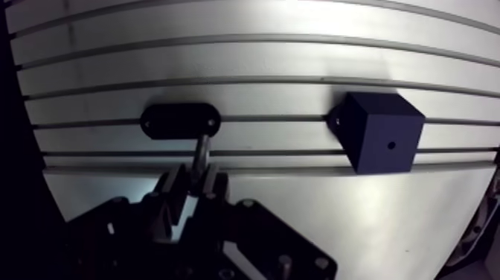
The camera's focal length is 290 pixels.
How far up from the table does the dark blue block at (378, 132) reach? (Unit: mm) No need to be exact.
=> It's 67 mm tall.
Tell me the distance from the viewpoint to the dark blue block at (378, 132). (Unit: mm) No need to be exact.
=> 279 mm from the camera.
